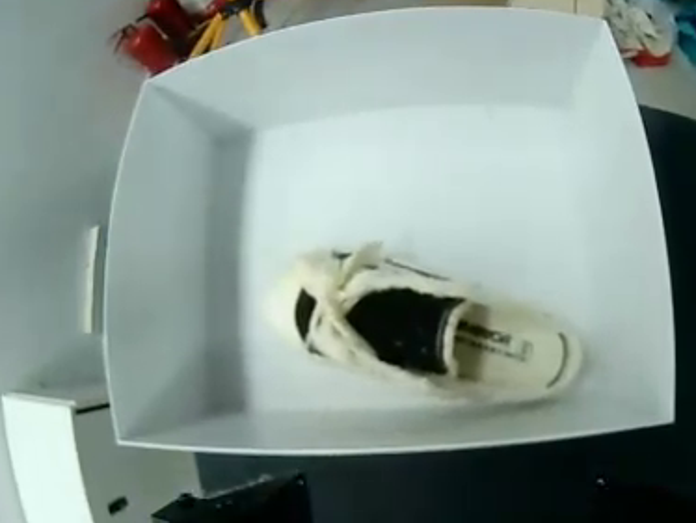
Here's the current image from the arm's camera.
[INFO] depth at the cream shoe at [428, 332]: 25.9 centimeters
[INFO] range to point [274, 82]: 34.0 centimeters
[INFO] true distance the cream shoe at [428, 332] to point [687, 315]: 26.9 centimeters
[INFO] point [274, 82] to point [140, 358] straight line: 26.1 centimeters
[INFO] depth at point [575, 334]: 29.9 centimeters
